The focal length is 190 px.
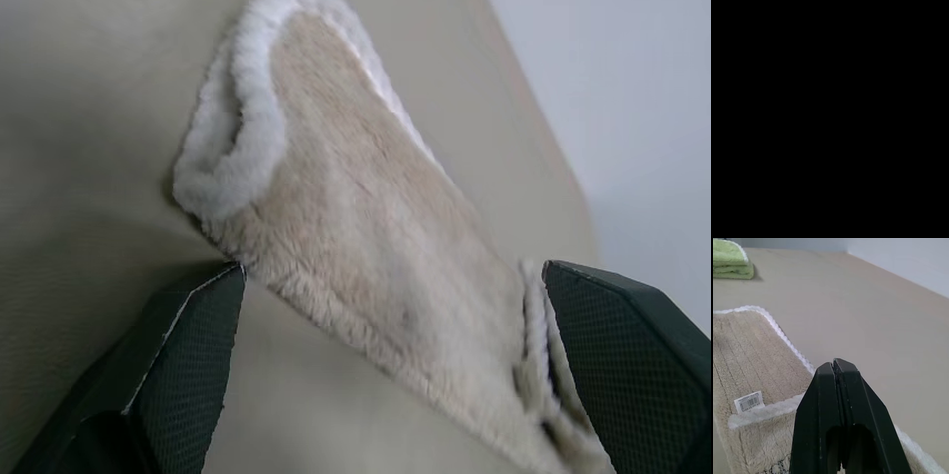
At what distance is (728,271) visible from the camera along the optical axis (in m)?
0.406

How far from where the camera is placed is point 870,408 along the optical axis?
0.214 feet

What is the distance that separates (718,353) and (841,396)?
0.198 meters

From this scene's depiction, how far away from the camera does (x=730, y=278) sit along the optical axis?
16.41 inches

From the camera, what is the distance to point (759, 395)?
0.180 metres

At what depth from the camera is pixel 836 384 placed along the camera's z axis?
7.5 cm

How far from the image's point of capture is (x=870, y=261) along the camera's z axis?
0.833 metres

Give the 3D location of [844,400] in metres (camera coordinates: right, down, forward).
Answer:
(0.005, 0.015, 0.067)

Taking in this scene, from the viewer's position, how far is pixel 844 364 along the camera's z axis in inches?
3.38

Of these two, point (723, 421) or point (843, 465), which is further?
point (723, 421)

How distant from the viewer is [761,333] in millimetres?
267

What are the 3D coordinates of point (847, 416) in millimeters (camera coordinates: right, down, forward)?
(5, 19, 62)

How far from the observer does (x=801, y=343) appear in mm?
267

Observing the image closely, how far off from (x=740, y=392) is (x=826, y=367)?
0.131 metres

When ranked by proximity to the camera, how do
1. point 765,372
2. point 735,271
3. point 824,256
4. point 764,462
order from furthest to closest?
point 824,256, point 735,271, point 765,372, point 764,462

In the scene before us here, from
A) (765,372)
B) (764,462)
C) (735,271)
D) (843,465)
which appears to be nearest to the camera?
(843,465)

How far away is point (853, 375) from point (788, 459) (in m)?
0.096

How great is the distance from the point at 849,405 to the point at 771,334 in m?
0.227

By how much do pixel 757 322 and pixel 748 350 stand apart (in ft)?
0.244

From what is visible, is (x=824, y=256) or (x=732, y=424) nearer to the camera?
(x=732, y=424)

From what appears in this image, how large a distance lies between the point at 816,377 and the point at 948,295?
71.2 centimetres

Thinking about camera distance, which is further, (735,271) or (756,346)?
(735,271)

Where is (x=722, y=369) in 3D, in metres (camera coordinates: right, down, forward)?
(-0.115, 0.014, 0.199)
